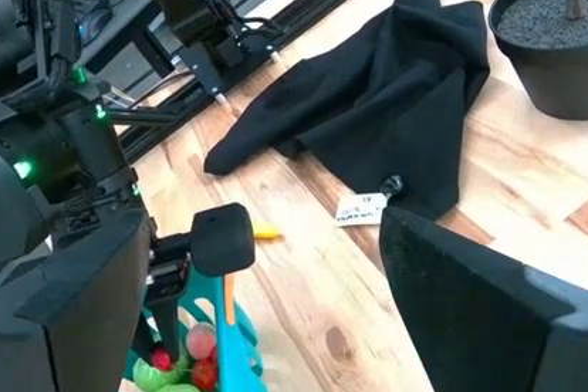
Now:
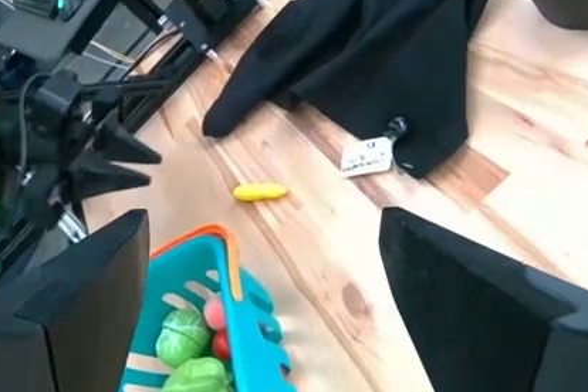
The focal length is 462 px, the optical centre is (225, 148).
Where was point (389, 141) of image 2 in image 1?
[385, 197]
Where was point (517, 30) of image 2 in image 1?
[509, 112]
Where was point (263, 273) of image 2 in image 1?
[250, 308]
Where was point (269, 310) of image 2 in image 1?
[253, 343]
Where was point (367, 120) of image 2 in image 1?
[365, 175]
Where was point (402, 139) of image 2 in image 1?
[397, 197]
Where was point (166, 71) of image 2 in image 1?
[174, 107]
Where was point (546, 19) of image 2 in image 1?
[535, 105]
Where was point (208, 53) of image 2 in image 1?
[217, 96]
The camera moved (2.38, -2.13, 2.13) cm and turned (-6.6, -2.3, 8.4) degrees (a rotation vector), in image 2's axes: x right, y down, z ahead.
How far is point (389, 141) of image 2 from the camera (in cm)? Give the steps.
Same point in image 1: (385, 197)
Lens distortion: small
Corrected for the turn = (385, 197) rotated by (6.6, 2.3, -8.4) degrees = (407, 119)
Shift in y = 119 − 141 = -22 px
Pixels from centre = 119 − 148 = -29 px
Depth = (focal length × move down − pixels from centre × move ahead) ÷ shift = (462 × (-2.13) − (-29) × 2.13) ÷ (-22) = (-984.06 − (-61.77)) ÷ (-22) = -922.29 ÷ (-22) = 41.9 cm
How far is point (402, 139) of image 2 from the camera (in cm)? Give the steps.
Same point in image 1: (397, 197)
Lens distortion: small
Corrected for the turn = (397, 197) rotated by (6.6, 2.3, -8.4) degrees = (419, 117)
Shift in y = 117 − 139 = -22 px
Pixels from centre = 117 − 148 = -31 px
Depth = (focal length × move down − pixels from centre × move ahead) ÷ shift = (462 × (-2.13) − (-31) × 2.13) ÷ (-22) = (-984.06 − (-66.03)) ÷ (-22) = -918.03 ÷ (-22) = 41.7 cm
